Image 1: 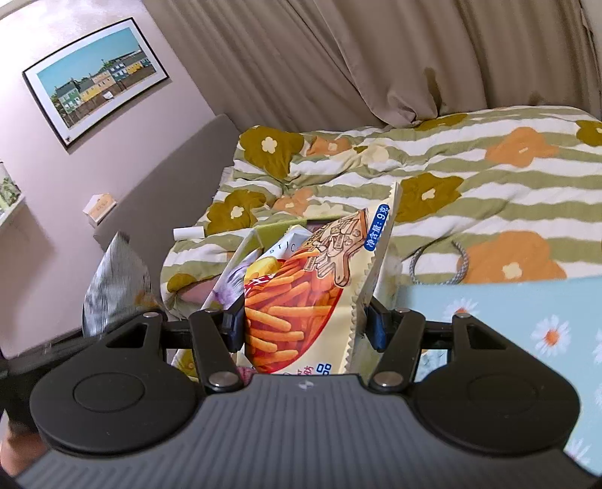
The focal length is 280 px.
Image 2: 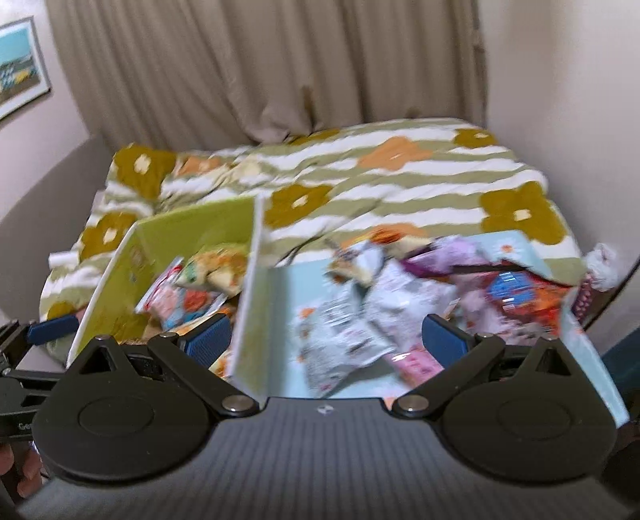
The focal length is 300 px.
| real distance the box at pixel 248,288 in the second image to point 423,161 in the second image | 86.8cm |
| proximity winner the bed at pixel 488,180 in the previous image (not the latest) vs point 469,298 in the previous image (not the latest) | Point 469,298 in the previous image (not the latest) |
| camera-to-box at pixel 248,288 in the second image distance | 30.8cm |
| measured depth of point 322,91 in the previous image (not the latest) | 134.6cm |
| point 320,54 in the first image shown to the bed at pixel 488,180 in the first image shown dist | 98.0cm |
